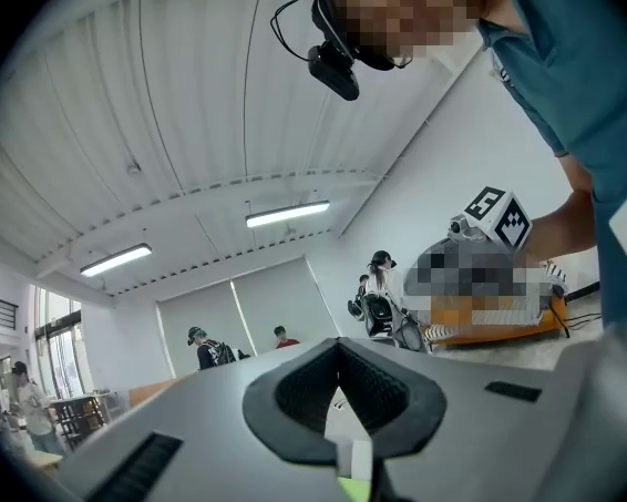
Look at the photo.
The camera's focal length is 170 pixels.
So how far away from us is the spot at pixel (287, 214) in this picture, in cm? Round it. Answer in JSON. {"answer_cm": 205}
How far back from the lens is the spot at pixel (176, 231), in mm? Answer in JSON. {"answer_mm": 1910}
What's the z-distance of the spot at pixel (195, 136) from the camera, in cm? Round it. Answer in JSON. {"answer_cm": 110}
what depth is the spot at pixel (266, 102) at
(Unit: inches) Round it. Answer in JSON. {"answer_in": 43}
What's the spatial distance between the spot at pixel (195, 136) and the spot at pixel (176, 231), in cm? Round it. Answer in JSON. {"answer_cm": 132}
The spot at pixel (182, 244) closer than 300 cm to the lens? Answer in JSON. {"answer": true}
